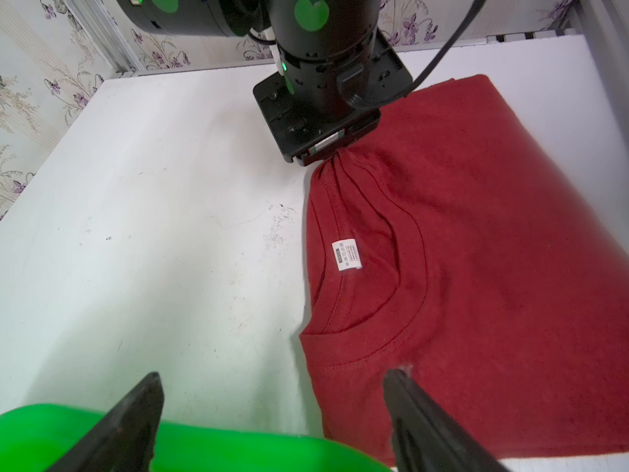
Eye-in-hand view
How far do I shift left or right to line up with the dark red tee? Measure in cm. Right by 14.9 cm.
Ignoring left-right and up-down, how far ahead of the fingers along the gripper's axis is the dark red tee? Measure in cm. 8.0 cm.
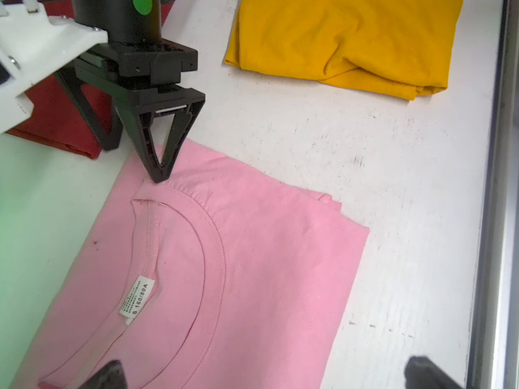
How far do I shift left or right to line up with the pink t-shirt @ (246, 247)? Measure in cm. Left by 1.9 cm.
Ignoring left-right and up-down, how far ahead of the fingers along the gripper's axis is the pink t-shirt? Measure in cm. 14.7 cm.
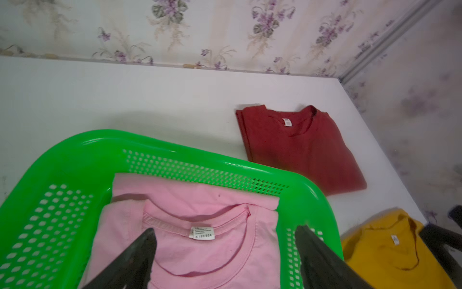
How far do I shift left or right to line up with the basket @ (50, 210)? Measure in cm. Left by 19.4 cm.
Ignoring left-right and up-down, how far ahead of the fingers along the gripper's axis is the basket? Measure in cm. 6.4 cm.
